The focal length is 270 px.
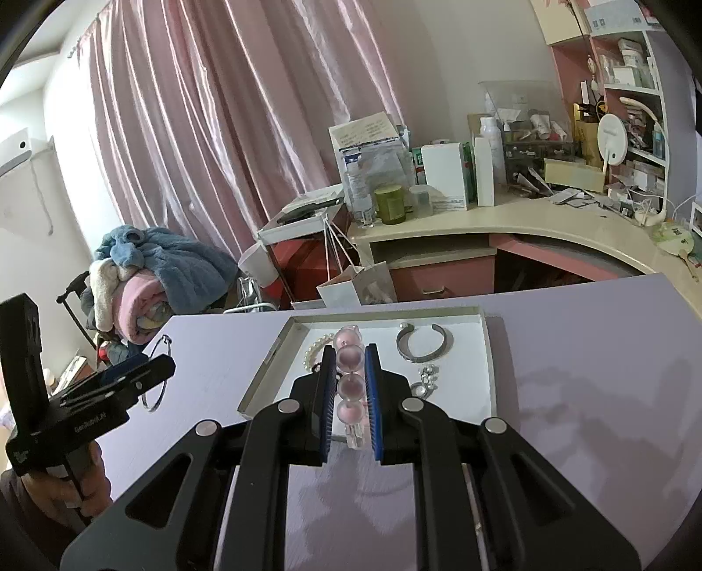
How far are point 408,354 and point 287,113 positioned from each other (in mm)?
916

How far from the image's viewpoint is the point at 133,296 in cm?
78.4

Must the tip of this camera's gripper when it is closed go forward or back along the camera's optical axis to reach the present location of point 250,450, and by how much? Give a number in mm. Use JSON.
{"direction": "back", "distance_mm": 76}

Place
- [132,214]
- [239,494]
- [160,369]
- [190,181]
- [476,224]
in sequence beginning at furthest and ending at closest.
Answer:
1. [132,214]
2. [190,181]
3. [476,224]
4. [160,369]
5. [239,494]

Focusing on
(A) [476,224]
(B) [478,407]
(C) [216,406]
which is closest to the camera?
(B) [478,407]

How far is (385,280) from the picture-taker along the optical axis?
2.410ft

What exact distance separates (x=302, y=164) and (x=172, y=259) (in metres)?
0.65

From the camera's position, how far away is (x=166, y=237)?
1044 mm

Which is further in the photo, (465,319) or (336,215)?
(336,215)

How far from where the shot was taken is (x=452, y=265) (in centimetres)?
72.0

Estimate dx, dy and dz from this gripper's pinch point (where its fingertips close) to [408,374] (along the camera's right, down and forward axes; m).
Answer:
(0.070, 0.071, 0.184)

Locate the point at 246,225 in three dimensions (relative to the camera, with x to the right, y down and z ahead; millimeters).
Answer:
(-465, -268, 1130)

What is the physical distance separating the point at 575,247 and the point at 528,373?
1.524 feet

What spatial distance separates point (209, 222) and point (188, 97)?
606mm

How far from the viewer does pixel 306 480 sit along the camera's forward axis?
0.23 m

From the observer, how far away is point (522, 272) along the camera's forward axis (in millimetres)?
857

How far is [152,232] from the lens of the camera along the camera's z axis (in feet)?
3.35

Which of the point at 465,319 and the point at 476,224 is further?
the point at 476,224

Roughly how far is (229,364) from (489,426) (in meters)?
0.45

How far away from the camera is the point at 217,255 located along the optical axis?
46.94 inches

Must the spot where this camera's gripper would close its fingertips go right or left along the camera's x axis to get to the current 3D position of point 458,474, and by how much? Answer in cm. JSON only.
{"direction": "right", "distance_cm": 2.2}

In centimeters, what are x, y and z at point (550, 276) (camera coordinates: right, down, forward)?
(72.1, -3.3, 78.1)

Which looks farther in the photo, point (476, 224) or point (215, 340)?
point (476, 224)

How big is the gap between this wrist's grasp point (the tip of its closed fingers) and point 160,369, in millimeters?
145

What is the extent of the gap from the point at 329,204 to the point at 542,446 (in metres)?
0.68

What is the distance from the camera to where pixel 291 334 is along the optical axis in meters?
0.42

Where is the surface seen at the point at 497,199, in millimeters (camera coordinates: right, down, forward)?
(441, -257, 697)
